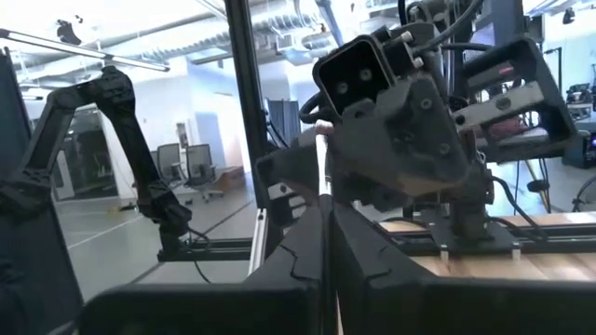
Let me know the depth of point x=175, y=174. A rough figure will do.
179 in
How far does the camera sit from point x=492, y=230? A rough figure will do.
21 in
I'd like the distance from the camera to point x=480, y=248. A rough figure will do.
19 in
